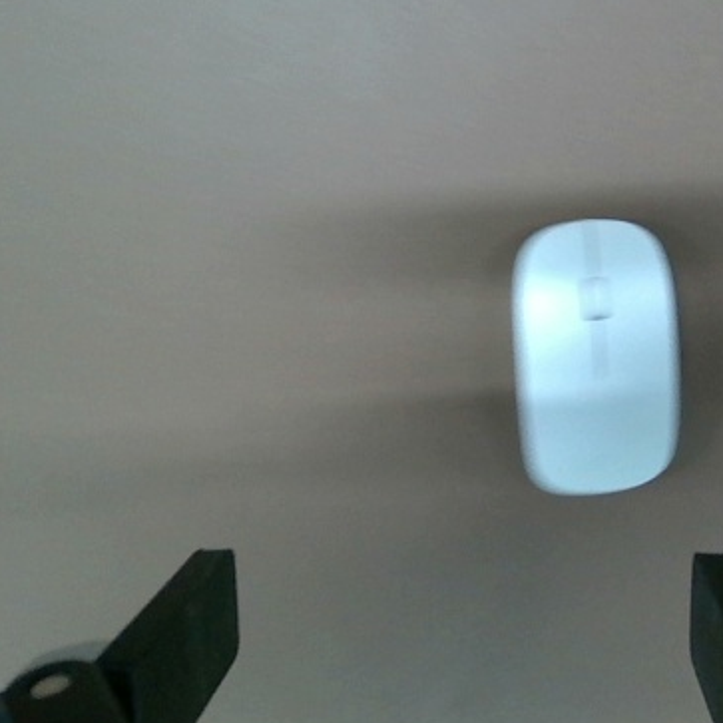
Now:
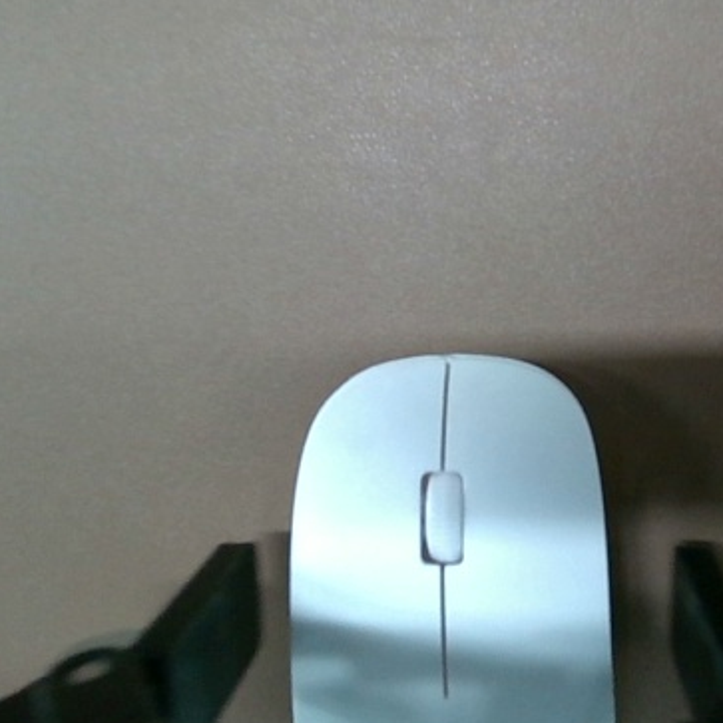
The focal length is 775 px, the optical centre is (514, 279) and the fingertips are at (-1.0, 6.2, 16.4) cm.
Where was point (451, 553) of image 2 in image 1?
[608, 313]
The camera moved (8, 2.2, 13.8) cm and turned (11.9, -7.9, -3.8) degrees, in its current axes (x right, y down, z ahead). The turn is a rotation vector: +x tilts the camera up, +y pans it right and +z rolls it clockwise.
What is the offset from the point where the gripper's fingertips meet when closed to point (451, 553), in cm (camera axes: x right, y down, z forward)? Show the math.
In image 1: (608, 313)
Lens distortion: small
Without the rotation = (608, 313) rotated by (-11.9, 7.9, 3.8) degrees = (716, 492)
Parallax in x = 716 - 451 = 265 px
Pixels from centre = 716 - 514 = 202 px
Depth = (focal length × move right - pixels from centre × move ahead) / parallax = (775 × 8 - 202 × 13.8) / 265 = (6200 - 2787.6) / 265 = 3412.4 / 265 = 12.9 cm
Right of the camera = (x - centre x) × depth / focal length = (451 - 514) × 12.9 / 775 = -1.0 cm
Down from the camera = (y - centre y) × depth / focal length = (553 - 279) × 12.9 / 775 = 4.6 cm
From the fingertips = (right, down, depth) - fingertips = (-1.0, 4.6, 12.9) - (-1.0, 6.2, 16.4) = (0.0, -1.6, -3.5) cm
Between the fingers? no
